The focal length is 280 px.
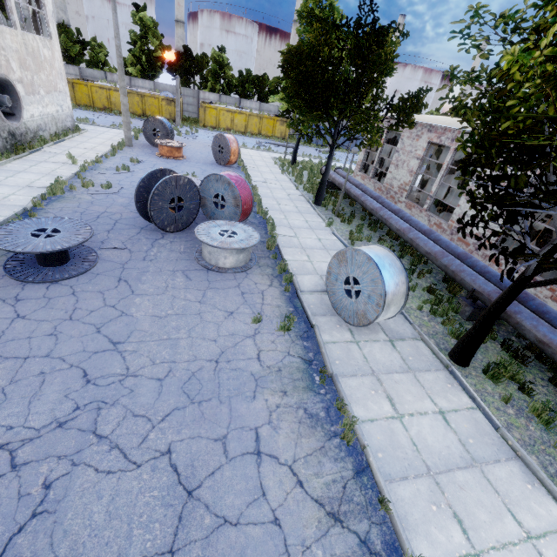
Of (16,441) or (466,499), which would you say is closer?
(16,441)

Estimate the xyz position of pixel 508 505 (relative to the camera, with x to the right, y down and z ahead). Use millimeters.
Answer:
(3723, 3666, 4504)

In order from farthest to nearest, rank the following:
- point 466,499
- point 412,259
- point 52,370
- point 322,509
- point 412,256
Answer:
point 412,256, point 412,259, point 52,370, point 466,499, point 322,509

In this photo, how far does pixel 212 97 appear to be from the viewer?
130 ft

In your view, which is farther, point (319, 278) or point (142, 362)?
point (319, 278)

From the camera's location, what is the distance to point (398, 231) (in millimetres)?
11883

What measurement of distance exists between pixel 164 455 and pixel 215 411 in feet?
3.27

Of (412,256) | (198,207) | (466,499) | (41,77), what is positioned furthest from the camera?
(41,77)

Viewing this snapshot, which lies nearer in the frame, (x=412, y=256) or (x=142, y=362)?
(x=142, y=362)

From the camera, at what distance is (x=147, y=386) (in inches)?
202

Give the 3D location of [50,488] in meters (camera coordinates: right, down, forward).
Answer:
(-3.04, 2.80, 3.71)

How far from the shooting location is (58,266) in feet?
24.6

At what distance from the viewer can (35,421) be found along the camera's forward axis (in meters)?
4.34

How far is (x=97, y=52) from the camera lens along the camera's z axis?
4259 centimetres

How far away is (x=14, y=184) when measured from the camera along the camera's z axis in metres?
11.4

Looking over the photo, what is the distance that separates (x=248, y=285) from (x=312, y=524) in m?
5.66

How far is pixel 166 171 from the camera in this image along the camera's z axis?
32.4 ft

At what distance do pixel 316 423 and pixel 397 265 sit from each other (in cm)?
404

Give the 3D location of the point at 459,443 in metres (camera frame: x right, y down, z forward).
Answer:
(3.41, 3.11, 5.25)

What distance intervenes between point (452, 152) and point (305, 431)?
1444 centimetres

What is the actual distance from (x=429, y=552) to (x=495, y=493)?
5.69ft

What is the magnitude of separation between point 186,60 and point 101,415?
4971 centimetres

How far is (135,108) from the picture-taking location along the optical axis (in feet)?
108
